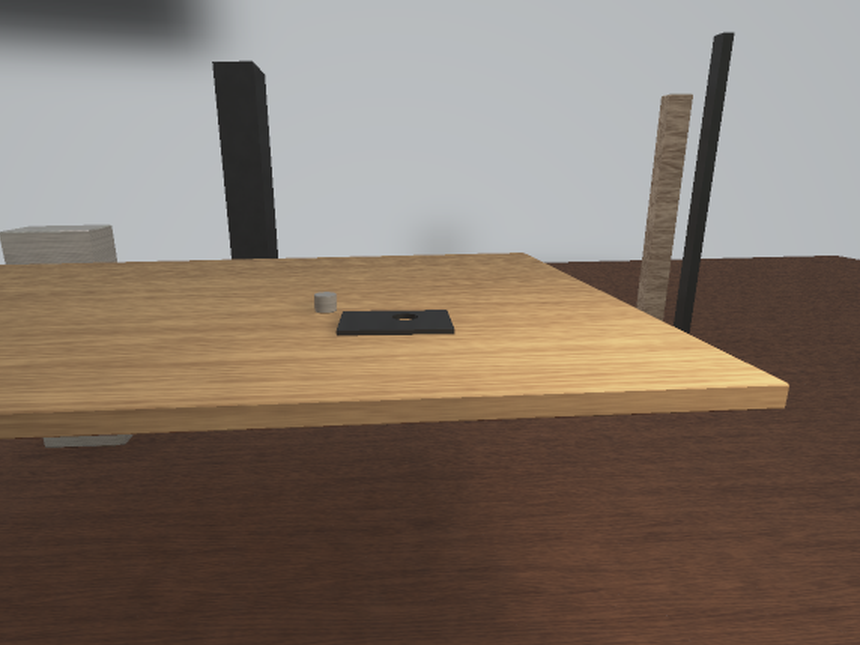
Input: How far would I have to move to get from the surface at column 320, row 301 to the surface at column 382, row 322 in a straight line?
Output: 0.14 meters
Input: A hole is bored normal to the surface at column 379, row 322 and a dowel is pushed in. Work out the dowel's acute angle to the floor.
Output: 89 deg
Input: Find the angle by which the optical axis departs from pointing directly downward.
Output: 75 deg
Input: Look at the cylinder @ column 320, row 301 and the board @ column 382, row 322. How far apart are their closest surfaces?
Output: 0.03 meters
